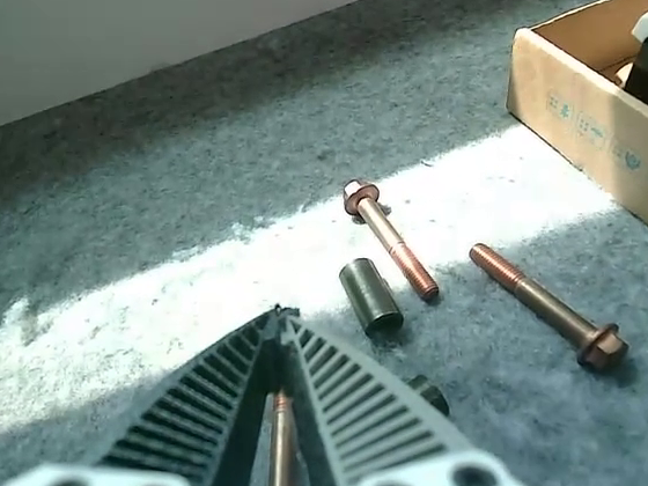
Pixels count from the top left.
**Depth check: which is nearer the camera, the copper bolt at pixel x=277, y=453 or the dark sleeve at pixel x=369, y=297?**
The copper bolt is the nearer one.

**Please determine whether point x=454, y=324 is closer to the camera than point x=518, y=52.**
Yes

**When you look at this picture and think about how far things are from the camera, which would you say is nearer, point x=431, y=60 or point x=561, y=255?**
That would be point x=561, y=255.

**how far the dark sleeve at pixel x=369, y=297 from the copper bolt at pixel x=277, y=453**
Estimated: 2.9 inches.

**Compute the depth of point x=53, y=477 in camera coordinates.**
2.9 inches, roughly.

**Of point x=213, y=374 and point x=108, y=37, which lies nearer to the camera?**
Point x=213, y=374 is closer to the camera.

